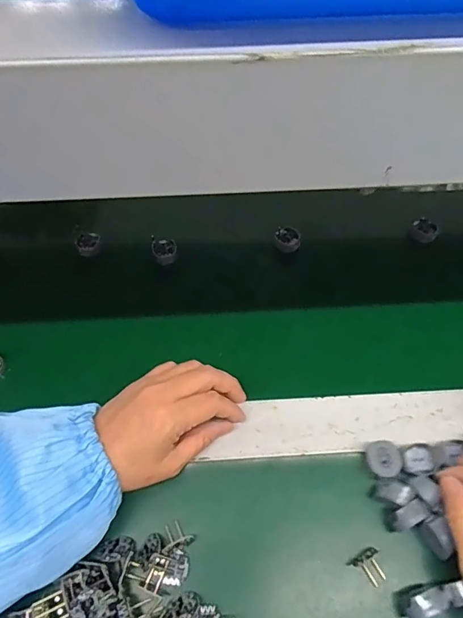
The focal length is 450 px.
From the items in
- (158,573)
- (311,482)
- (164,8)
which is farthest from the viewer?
(311,482)

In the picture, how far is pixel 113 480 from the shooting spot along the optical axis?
320 mm

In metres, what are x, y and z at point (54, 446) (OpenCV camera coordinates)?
(-0.124, 0.096, 0.317)

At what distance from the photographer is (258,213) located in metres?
0.593

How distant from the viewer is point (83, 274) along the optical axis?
19.65 inches

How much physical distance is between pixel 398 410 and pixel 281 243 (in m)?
0.206

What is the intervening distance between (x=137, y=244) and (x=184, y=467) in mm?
261

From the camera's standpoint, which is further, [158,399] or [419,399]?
[419,399]

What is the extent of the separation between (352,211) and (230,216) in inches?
6.86

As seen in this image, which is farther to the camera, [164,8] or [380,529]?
[380,529]

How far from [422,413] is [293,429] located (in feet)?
0.375

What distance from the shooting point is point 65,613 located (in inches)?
11.92

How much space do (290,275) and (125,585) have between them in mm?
430

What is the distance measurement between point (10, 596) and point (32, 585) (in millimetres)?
13

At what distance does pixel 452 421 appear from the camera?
38.8 cm

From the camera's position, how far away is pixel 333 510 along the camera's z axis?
0.367 metres

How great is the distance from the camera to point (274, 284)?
639mm

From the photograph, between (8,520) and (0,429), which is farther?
(0,429)

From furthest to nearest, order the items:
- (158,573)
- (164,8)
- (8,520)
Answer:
(158,573)
(8,520)
(164,8)

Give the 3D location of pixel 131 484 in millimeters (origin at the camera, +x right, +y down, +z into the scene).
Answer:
(-74, 131, 337)

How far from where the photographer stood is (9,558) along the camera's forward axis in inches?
10.89

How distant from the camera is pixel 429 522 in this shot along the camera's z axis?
0.334m

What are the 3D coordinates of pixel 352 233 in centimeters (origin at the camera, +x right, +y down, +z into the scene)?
(16.8, -10.5, 62.9)
